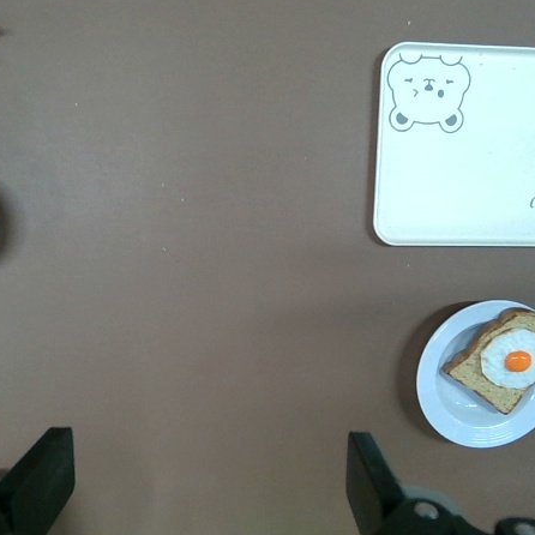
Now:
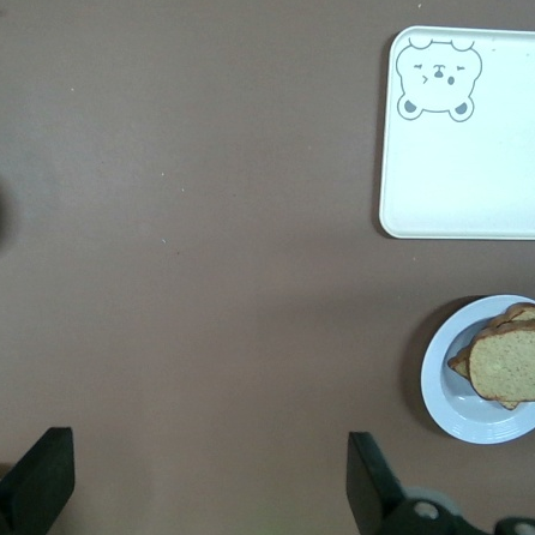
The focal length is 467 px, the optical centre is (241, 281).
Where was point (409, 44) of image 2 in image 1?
[400, 59]
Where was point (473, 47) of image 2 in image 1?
[461, 61]
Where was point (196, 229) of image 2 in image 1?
[195, 238]
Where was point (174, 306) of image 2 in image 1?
[174, 313]
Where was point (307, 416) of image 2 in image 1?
[305, 421]
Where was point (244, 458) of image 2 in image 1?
[243, 463]
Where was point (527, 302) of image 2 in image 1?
[519, 307]
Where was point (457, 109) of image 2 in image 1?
[447, 121]
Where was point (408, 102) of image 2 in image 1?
[399, 114]
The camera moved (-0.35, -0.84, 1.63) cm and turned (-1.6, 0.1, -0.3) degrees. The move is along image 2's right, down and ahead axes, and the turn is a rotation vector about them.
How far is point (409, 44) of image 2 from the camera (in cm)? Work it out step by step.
In image 1: (400, 59)
Lens distortion: small
Without the rotation = (400, 59) rotated by (1.6, -0.1, 0.3) degrees = (402, 44)
Parallax in x = 402 − 409 = -7 px, too small to triangulate
Estimated depth ≈ 59.0 cm
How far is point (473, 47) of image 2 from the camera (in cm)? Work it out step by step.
In image 1: (461, 61)
Lens distortion: small
Without the rotation = (461, 61) rotated by (1.6, -0.1, 0.3) degrees = (464, 46)
Parallax in x = 464 − 473 = -9 px, too small to triangulate
Estimated depth ≈ 59.6 cm
